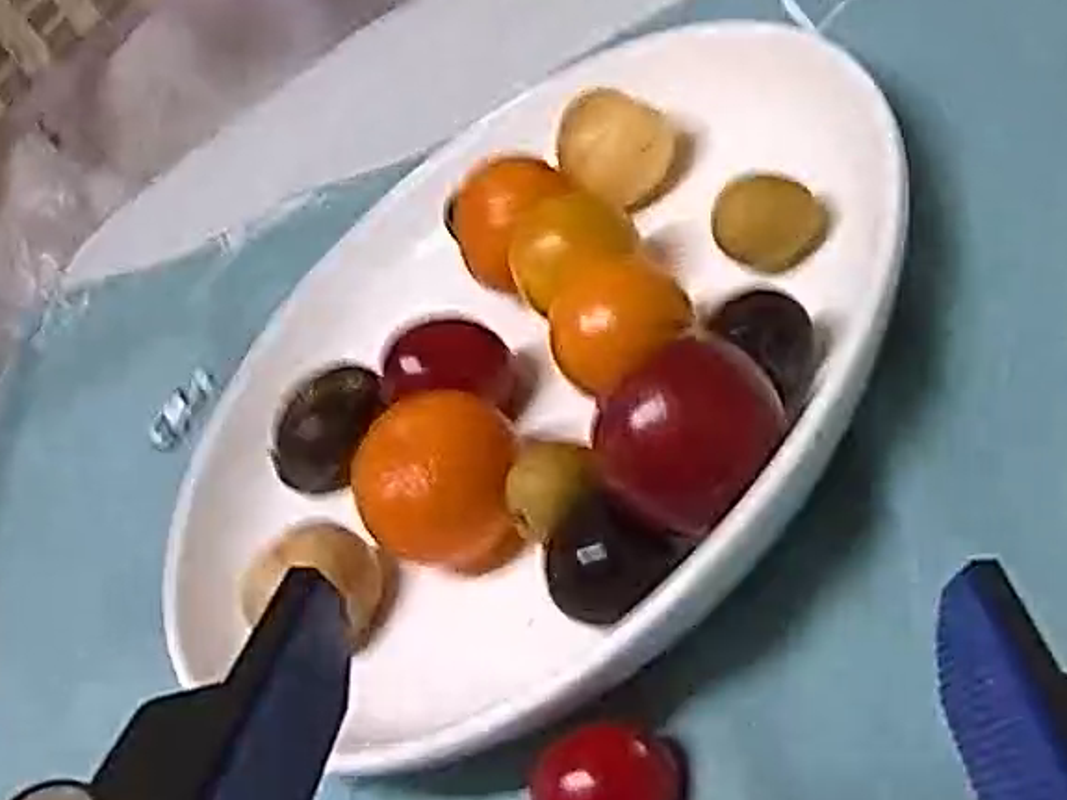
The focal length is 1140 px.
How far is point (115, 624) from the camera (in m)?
0.40
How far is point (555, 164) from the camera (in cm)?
36.3
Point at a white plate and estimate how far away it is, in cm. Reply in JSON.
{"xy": [464, 661], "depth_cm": 27.5}
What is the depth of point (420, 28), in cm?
64.9
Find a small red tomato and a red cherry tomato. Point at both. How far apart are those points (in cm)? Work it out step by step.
Small red tomato: at (609, 787), depth ≈ 20.6 cm
Red cherry tomato: at (691, 427), depth ≈ 22.2 cm
Gap in the image plane ≈ 7.1 cm
Depth gap = 22.2 - 20.6 = 1.6 cm
Straight-line distance = √(gap in the image plane² + depth gap²) = √(7.1² + 1.6²) = 7.3 cm
